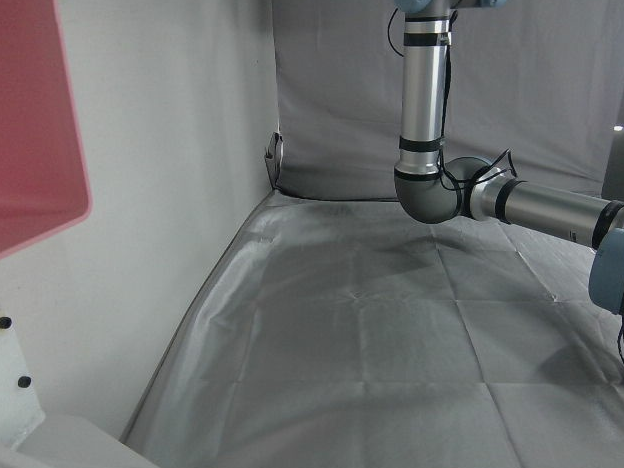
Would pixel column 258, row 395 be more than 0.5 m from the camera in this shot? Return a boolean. true
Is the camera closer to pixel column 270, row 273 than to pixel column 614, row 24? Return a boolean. true
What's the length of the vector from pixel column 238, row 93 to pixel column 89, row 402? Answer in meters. Around 0.691 m, point to point.
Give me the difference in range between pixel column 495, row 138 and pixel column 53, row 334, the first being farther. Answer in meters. 0.819 m.
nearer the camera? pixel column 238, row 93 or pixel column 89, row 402 Pixel column 89, row 402 is the nearer one.
